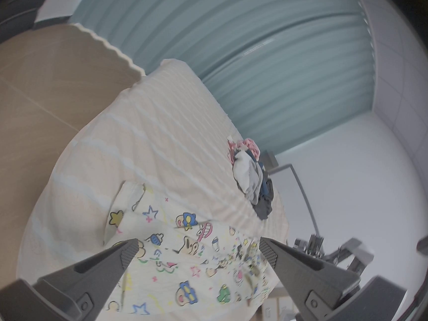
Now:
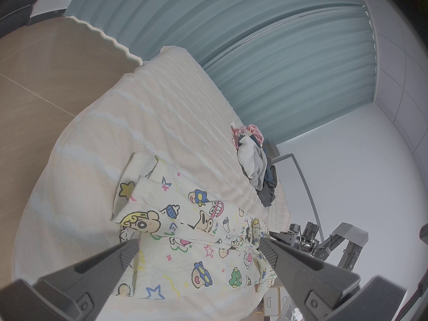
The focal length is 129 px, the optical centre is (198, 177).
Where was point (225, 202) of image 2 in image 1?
[214, 223]
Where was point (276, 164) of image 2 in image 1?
[273, 176]
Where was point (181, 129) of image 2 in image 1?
[173, 151]
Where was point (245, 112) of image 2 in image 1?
[244, 123]
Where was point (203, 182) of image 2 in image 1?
[193, 203]
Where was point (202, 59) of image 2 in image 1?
[204, 71]
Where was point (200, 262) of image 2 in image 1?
[186, 282]
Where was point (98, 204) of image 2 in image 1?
[91, 232]
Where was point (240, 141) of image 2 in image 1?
[235, 156]
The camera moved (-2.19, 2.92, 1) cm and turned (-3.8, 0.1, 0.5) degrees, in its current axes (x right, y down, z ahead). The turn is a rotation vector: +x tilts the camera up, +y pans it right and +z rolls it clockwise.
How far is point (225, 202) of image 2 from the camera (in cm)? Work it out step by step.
In image 1: (214, 223)
Lens distortion: small
Without the rotation = (214, 223) rotated by (3.8, -0.1, -0.5) degrees = (214, 213)
Disparity in x = 214 - 225 = -11 px
Pixels from centre = 214 - 198 = 16 px
Depth = (focal length * move right - pixels from centre * move ahead) / disparity = (129 * (-2.19) - 16 * 1) / (-11) = (-282.51 - 16) / (-11) = -298.51 / (-11) = 27.1 cm
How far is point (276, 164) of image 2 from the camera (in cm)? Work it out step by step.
In image 1: (273, 176)
Lens distortion: too large to triangulate
Depth: about 190.8 cm
